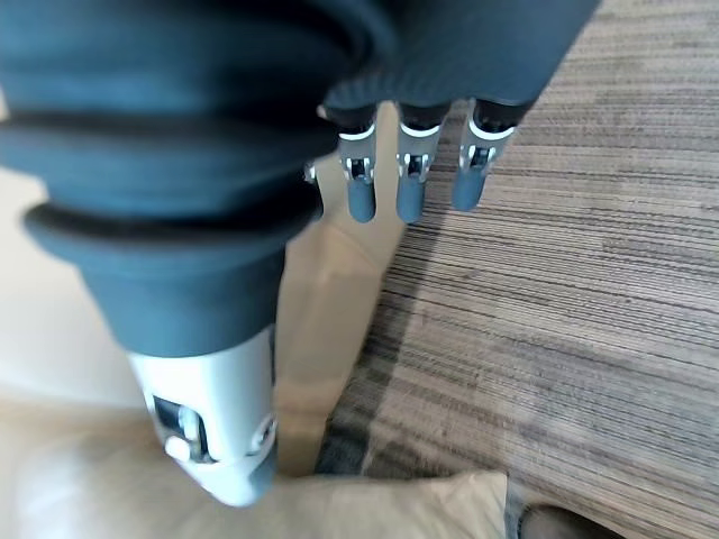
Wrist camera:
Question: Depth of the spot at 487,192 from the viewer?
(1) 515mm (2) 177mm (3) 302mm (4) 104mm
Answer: 1

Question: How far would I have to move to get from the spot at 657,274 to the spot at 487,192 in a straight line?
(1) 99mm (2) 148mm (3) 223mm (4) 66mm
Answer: 3

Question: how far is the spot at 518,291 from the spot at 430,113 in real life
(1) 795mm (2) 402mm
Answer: 2

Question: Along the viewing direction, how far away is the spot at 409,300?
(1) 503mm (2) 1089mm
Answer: 1

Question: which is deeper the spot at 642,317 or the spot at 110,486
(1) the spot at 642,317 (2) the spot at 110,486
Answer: 1

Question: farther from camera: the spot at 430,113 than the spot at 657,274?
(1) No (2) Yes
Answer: 1

